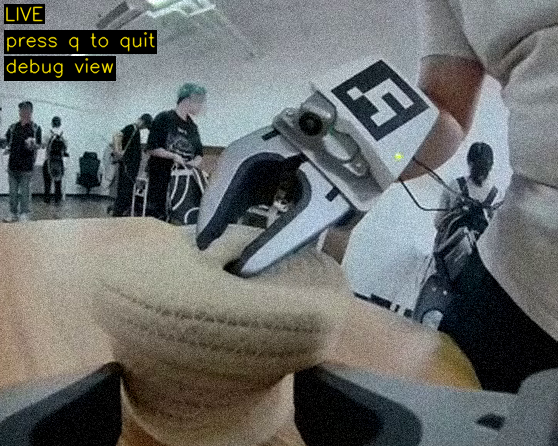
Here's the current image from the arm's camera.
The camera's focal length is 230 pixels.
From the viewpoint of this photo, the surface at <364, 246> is 2.60 meters away.
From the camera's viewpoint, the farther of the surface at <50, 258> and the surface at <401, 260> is the surface at <401, 260>.
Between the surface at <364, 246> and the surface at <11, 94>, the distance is 6.39 meters.
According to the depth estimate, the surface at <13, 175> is 1.78 meters from the camera.
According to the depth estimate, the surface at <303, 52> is 2.72 meters from the camera.
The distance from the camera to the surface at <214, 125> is 3.28 meters.
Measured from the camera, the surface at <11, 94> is 2.29 meters away.
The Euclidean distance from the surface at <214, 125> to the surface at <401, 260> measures 2.97 meters.
